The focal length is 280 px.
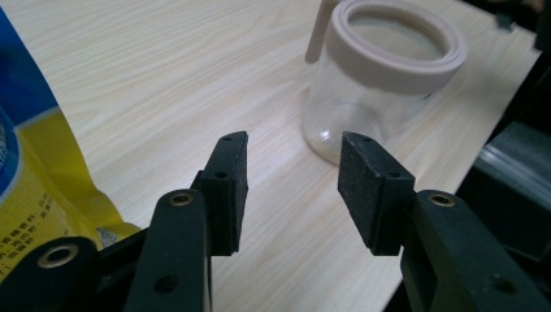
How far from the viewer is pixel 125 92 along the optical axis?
0.236 meters

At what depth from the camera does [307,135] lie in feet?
0.736

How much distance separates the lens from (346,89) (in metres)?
0.170

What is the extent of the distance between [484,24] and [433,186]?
1.074 ft

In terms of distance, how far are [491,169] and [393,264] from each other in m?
1.213

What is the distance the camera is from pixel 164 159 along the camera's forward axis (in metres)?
0.203

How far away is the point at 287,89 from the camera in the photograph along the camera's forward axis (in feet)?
0.865

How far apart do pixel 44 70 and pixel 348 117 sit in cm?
25.6

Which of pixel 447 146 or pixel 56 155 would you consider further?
pixel 447 146

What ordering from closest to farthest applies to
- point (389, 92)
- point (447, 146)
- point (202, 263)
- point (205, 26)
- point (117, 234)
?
point (202, 263), point (117, 234), point (389, 92), point (447, 146), point (205, 26)

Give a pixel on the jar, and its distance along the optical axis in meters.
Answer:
(382,78), 0.150 meters

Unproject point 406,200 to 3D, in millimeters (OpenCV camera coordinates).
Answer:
(36, 12, 78)

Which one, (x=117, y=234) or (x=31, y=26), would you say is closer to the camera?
(x=117, y=234)

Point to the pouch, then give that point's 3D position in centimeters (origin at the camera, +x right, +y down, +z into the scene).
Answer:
(39, 169), at (-6.7, 0.4, 8.0)

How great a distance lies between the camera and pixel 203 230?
0.061 meters

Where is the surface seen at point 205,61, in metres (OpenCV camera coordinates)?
(-0.067, -0.091, 0.272)

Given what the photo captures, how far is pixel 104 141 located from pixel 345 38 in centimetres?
17.9

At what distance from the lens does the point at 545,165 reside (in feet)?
3.785

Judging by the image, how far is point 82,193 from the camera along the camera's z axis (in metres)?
0.101
